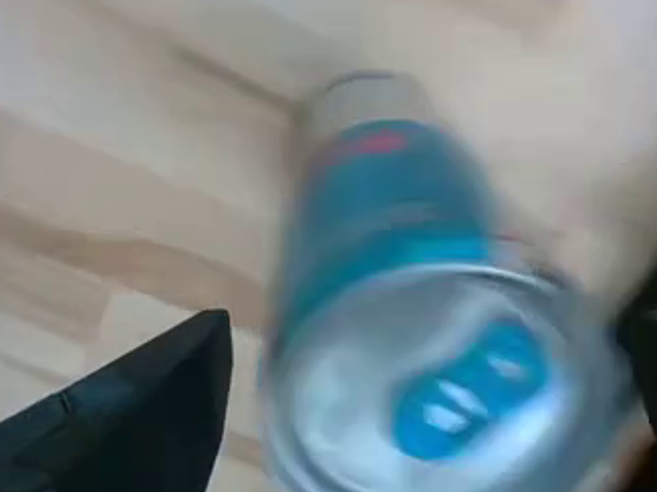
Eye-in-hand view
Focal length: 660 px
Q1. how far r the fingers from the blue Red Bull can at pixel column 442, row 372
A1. 0.017 m.

